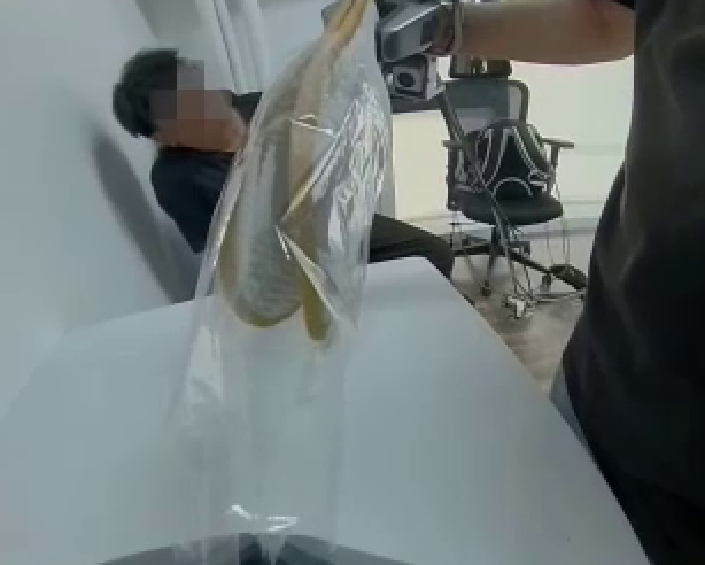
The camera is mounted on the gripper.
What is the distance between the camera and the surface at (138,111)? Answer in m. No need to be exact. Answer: around 0.75 metres
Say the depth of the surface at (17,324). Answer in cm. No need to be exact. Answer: around 35 centimetres
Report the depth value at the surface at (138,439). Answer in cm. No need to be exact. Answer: around 26 centimetres
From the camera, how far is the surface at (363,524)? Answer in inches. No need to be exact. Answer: around 8 inches
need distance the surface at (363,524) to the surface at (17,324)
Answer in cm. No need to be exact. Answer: around 53 centimetres
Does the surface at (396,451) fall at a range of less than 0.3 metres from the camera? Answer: yep
